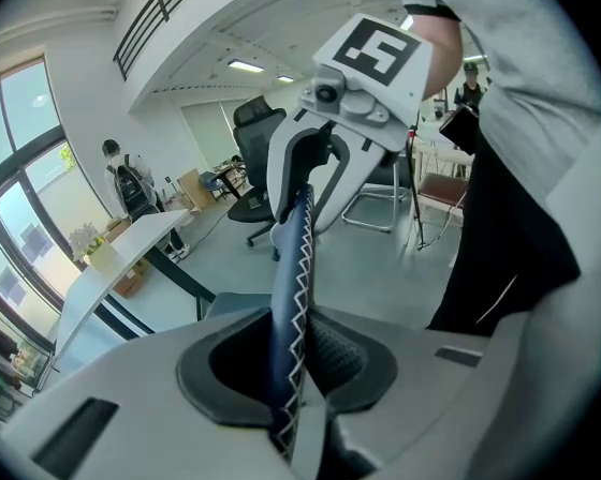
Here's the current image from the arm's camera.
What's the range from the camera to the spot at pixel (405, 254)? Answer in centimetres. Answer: ~104.5 centimetres
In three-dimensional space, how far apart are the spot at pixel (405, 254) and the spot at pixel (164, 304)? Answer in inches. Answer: ~81.0 inches
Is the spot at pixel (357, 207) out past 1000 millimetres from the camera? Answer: Yes
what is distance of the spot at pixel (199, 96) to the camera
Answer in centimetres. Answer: ~278.4 centimetres
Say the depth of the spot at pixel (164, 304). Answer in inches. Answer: ~45.9 inches
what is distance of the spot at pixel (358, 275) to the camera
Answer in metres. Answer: ~1.034 metres
